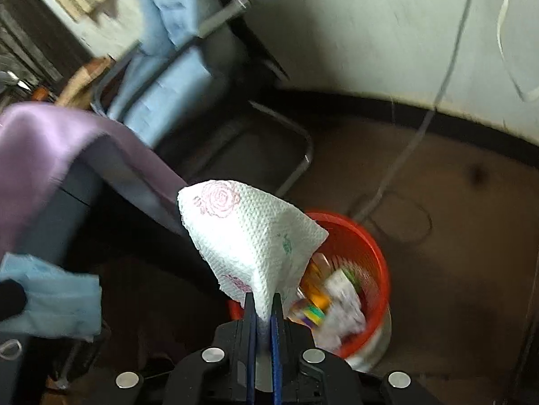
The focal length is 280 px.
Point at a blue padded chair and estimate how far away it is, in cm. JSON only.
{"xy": [167, 57], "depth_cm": 43.0}
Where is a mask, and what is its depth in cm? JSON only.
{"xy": [50, 304], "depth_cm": 9.6}
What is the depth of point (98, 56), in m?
1.341
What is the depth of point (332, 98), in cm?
94.1
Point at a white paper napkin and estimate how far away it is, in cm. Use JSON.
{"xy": [248, 227], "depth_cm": 11.1}
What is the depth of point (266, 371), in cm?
9.9
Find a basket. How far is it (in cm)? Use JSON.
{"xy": [369, 250], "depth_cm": 33.2}
